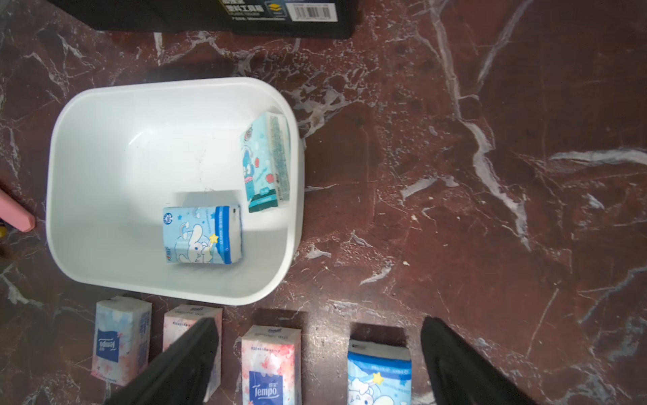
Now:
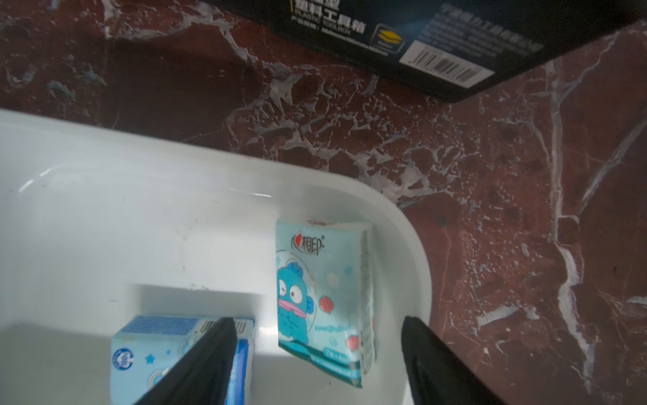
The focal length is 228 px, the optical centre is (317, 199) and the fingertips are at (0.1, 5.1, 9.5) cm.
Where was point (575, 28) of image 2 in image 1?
out of view
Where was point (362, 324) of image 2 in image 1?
[277, 170]
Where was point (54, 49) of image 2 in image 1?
[138, 78]
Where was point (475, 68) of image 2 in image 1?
[324, 5]
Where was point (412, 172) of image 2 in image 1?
[331, 93]
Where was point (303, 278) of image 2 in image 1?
[249, 156]
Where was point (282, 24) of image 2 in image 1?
[232, 24]
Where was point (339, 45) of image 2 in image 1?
[262, 25]
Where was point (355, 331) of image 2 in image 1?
[270, 171]
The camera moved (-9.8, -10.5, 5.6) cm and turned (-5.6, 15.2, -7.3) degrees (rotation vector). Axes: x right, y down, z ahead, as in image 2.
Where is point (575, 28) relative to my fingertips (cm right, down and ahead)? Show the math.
In image 1: out of view, so can't triangulate
Estimated depth: about 7.6 cm
Right of the camera: about 8.7 cm
Down from the camera: about -5.3 cm
From the fingertips = (right, down, depth) - fingertips = (8.7, -5.3, 7.6) - (0.1, 5.1, 9.5) = (8.6, -10.4, -1.9) cm
Between the fingers? no
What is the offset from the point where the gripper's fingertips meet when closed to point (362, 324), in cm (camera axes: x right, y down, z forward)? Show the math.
In image 1: (277, 170)
Lens distortion: small
Without the rotation = (277, 170) rotated by (5.6, -15.2, 7.3) degrees = (215, 134)
Shift in y = 134 - 324 = -190 px
Pixels from centre = 134 - 199 = -65 px
Depth = (focal length * move down - pixels from centre * move ahead) / shift = (228 * (-10.5) - (-65) * 5.6) / (-190) = (-2394 - (-364)) / (-190) = -2030 / (-190) = 10.7 cm
Right of the camera: about 2.1 cm
Down from the camera: about 5.5 cm
From the fingertips = (right, down, depth) - fingertips = (2.1, 5.5, 10.7) - (0.1, 5.1, 9.5) = (2.0, 0.4, 1.2) cm
Between the fingers? maybe
